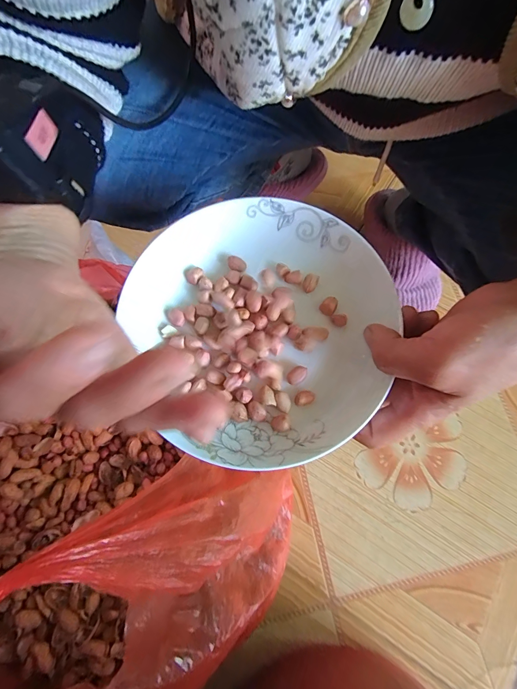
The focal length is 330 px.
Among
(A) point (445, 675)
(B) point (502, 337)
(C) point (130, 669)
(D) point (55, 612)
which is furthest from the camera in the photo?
(A) point (445, 675)

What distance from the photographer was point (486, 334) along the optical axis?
15.8 cm

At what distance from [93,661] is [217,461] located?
29.6cm

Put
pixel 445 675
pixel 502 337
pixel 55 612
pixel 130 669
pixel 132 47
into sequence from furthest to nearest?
pixel 445 675
pixel 55 612
pixel 132 47
pixel 130 669
pixel 502 337

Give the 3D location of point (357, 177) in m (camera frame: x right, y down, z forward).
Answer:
(0.212, -0.356, 0.699)

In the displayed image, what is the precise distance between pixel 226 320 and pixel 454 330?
0.139m

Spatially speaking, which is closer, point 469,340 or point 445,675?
point 469,340

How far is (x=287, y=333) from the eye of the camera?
0.230 m

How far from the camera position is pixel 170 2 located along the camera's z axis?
27.2 centimetres

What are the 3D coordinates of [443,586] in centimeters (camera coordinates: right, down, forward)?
(25.9, 33.7, 45.7)

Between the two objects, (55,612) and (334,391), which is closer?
(334,391)

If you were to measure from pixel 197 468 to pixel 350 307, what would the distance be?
16.5 centimetres

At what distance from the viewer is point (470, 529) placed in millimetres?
479

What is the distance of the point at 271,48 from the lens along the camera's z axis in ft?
0.619

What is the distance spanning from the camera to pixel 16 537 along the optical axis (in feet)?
1.141

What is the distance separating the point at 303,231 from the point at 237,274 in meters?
0.059

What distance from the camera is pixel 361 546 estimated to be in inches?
18.74

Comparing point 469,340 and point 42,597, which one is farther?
point 42,597

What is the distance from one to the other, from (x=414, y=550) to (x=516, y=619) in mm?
146

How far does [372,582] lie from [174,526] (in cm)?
41.4

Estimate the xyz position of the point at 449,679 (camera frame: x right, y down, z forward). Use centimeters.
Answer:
(24.8, 43.4, 42.5)

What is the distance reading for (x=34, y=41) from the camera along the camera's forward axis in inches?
7.92

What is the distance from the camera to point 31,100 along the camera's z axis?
0.546 ft
